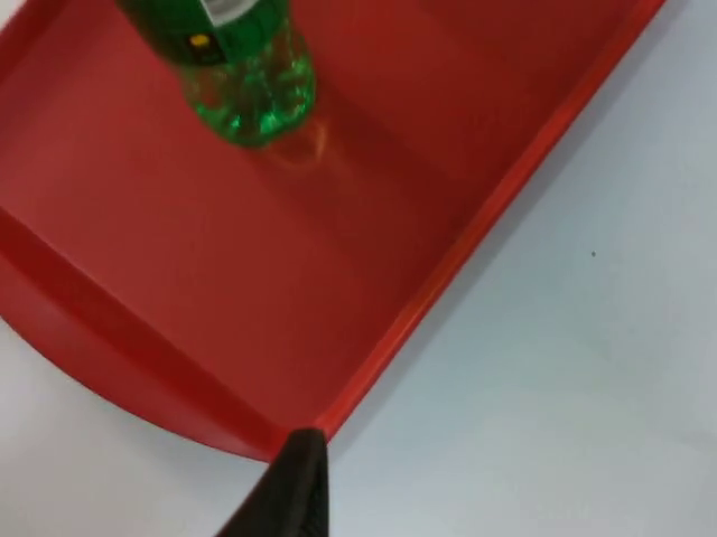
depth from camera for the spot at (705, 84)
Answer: about 344 mm
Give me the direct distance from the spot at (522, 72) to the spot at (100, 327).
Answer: about 246 mm
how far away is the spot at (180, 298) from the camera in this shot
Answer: about 343 mm
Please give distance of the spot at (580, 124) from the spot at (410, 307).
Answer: about 126 mm
